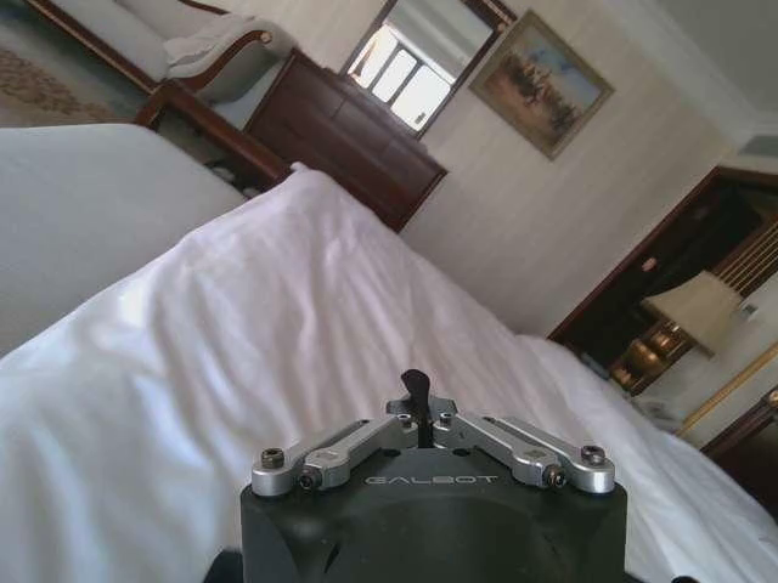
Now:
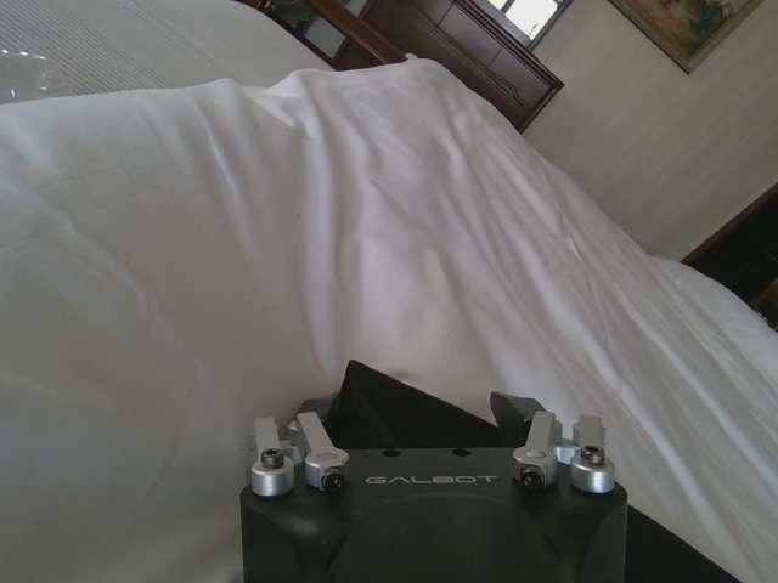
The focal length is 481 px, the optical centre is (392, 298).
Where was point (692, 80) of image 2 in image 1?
[555, 167]
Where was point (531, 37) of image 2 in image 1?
[417, 128]
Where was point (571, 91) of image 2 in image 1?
[455, 177]
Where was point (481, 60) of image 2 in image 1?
[373, 149]
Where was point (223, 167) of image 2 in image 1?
[60, 475]
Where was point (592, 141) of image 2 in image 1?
[478, 217]
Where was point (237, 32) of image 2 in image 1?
[123, 164]
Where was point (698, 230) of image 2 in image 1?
[574, 293]
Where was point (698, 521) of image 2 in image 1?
out of view
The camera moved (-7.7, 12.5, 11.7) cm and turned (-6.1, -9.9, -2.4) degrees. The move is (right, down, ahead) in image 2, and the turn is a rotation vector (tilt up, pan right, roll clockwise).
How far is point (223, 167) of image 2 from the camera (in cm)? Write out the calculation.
In image 1: (60, 475)
Lens distortion: small
Corrected for the turn = (60, 475) rotated by (6.1, 9.9, 2.4) degrees = (173, 395)
Disparity in y = 395 − 167 = 228 px
Pixels from centre = 395 − 298 = 97 px
Depth = (focal length × move down − pixels from centre × move ahead) ÷ disparity = (481 × 12.5 − 97 × 11.7) ÷ 228 = (6012.5 − 1134.9) ÷ 228 = 4877.6 ÷ 228 = 21.4 cm
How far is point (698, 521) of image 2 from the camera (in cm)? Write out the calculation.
In image 1: out of view, so can't triangulate
Depth ≈ 30.2 cm
